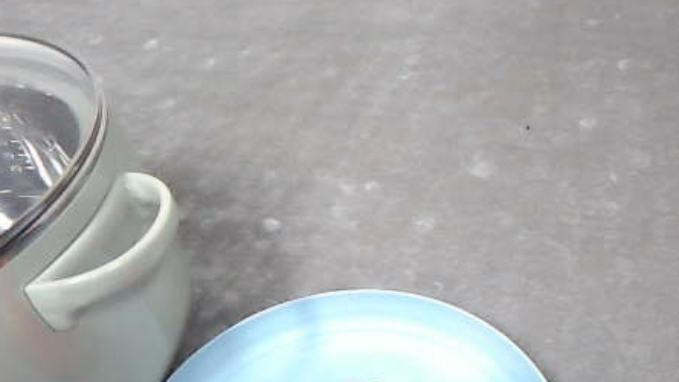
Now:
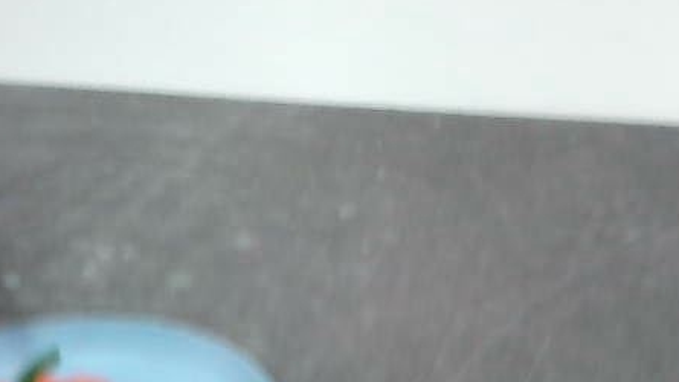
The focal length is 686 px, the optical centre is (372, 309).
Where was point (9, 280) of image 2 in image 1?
[270, 224]
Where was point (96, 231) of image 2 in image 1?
[335, 159]
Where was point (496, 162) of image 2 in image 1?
out of view
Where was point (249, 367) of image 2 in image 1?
[519, 352]
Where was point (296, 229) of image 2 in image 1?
[535, 152]
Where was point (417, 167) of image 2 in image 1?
[665, 51]
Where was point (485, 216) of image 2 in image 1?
out of view
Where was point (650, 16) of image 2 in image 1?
out of view
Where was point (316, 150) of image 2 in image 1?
[545, 31]
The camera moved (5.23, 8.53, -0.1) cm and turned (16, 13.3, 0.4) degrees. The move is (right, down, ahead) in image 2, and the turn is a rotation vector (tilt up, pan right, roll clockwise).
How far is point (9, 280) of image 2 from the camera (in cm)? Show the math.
In image 1: (270, 224)
Lens distortion: small
With the camera's turn undone = (270, 224) rotated by (-16, -13.3, -0.4) degrees = (96, 420)
Shift in y = 420 - 280 = 140 px
Pixels from centre = 420 - 309 = 111 px
Depth = (focal length * move down - pixels from centre * move ahead) / shift = (686 * 8.53 - 111 * (-0.1)) / 140 = (5851.58 - (-11.1)) / 140 = 5862.68 / 140 = 41.9 cm
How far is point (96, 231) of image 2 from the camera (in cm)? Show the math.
In image 1: (335, 159)
Lens distortion: small
With the camera's turn undone = (335, 159) rotated by (-16, -13.3, -0.4) degrees = (171, 353)
Shift in y = 353 - 231 = 122 px
Pixels from centre = 353 - 309 = 44 px
Depth = (focal length * move down - pixels from centre * move ahead) / shift = (686 * 8.53 - 44 * (-0.1)) / 122 = (5851.58 - (-4.4)) / 122 = 5855.98 / 122 = 48.0 cm
